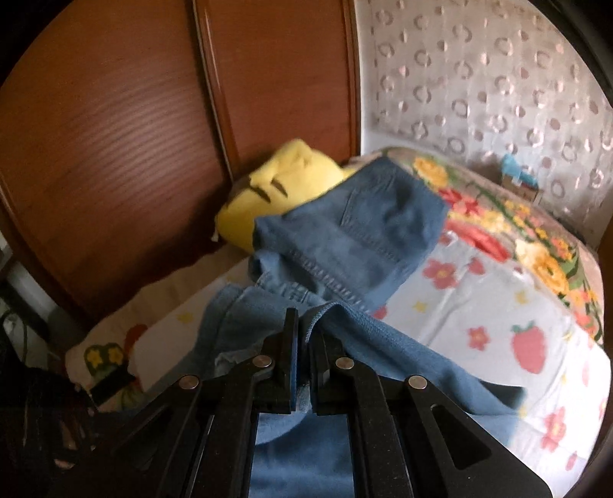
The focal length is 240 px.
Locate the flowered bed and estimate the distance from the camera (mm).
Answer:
(498, 306), 221 mm

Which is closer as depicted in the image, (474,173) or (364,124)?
(474,173)

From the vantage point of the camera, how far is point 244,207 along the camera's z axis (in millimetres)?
532

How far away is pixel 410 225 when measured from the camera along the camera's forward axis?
27.5 centimetres

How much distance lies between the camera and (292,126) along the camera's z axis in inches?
31.28

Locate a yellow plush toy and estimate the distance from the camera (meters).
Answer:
(283,184), 0.582 meters

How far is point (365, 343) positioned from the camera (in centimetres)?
12.2

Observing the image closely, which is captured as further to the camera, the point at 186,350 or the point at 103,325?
the point at 103,325

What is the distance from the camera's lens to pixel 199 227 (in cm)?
77.0

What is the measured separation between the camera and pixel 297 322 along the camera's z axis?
0.354 feet

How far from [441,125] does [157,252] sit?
1.993 m

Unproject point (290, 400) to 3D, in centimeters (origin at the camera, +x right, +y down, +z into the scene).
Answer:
(-0.3, 4.8, 6.7)

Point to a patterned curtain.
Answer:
[498, 76]

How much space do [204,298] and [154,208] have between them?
0.494 meters

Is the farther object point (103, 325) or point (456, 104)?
point (456, 104)

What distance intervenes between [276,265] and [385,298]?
11.8 cm

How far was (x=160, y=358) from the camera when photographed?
0.756 feet

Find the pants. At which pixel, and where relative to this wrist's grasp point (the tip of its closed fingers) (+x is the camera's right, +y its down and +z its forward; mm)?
(345, 237), offset (52, -55, 139)

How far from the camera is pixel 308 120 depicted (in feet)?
2.736

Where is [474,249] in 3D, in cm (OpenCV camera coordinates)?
(26.9, -0.6, 28.9)

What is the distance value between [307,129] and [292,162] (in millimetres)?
379
